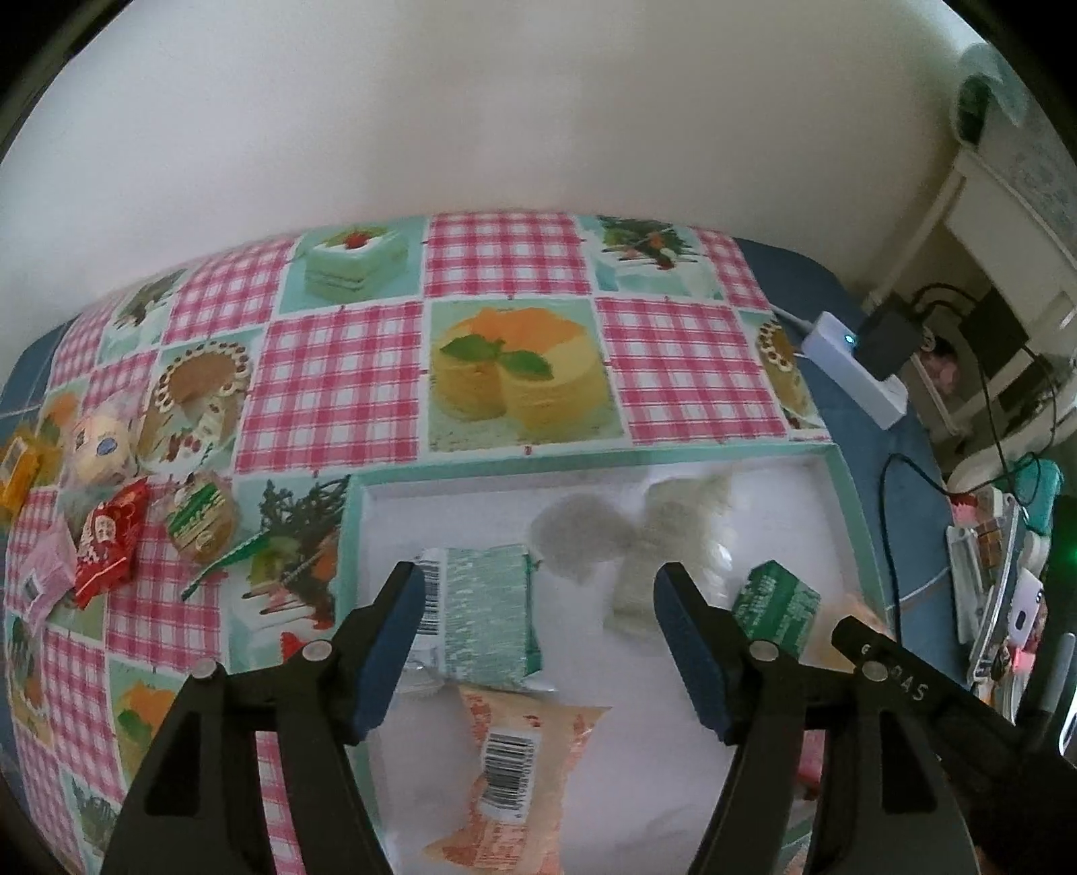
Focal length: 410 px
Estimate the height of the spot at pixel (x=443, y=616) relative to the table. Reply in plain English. Its height is 3.8 cm.
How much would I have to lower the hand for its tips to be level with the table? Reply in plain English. The drop is 7.6 cm.
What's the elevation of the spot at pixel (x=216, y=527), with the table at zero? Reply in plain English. It's 2.1 cm up.
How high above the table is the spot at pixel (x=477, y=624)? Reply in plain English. It's 3.8 cm up.
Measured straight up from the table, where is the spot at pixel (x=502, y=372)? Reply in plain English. It's 0.0 cm up.
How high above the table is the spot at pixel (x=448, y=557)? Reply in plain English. It's 3.3 cm up.
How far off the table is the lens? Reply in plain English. It's 21.0 cm up.
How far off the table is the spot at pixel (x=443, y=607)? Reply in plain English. It's 3.7 cm up.
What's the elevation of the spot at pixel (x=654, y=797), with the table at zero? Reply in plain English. It's 1.9 cm up.
